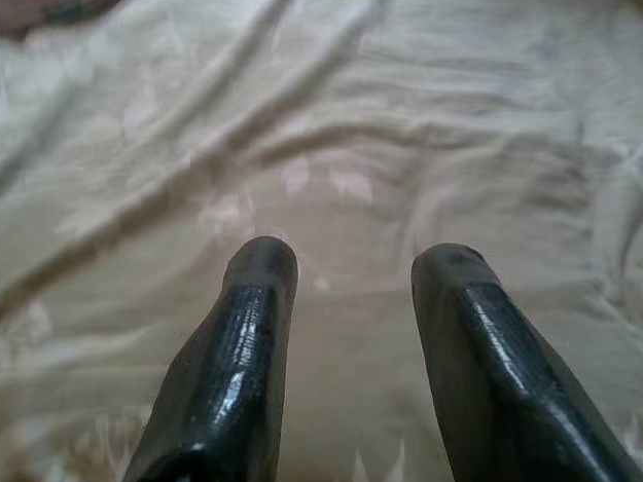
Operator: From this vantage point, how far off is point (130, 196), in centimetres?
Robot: I'd say 27.4 centimetres.
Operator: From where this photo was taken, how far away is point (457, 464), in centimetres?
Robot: The camera is 7.5 centimetres from point (457, 464).
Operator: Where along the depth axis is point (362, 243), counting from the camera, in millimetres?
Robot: Somewhere near 275 millimetres.
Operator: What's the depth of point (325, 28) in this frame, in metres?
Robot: Its depth is about 0.390 metres.
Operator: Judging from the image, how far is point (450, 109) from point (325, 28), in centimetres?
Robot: Somewhere around 14.5 centimetres.
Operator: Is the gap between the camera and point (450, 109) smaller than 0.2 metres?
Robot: nope
